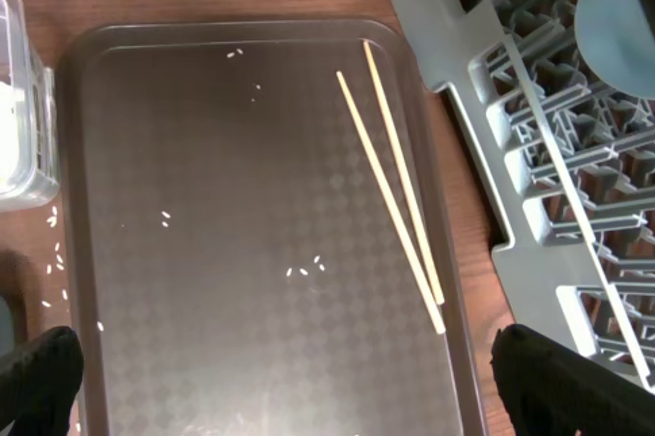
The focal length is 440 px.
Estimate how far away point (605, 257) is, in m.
0.397
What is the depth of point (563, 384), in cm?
7.4
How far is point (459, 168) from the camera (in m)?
0.399
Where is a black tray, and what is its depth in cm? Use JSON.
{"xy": [239, 350], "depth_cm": 33.1}
